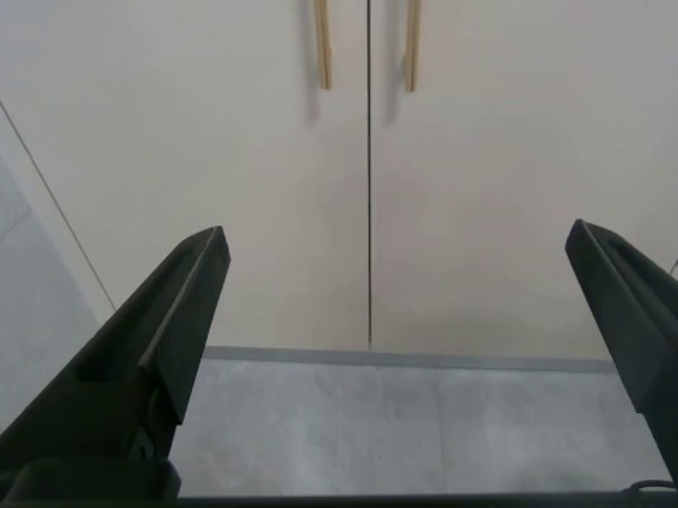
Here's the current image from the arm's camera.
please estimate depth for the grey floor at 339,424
28.5 inches or so.
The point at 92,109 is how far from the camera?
Its depth is about 19.1 inches.
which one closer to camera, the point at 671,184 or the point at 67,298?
The point at 671,184, it seems.
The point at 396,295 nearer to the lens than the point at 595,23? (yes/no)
No.
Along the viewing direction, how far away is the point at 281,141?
19.1 inches.
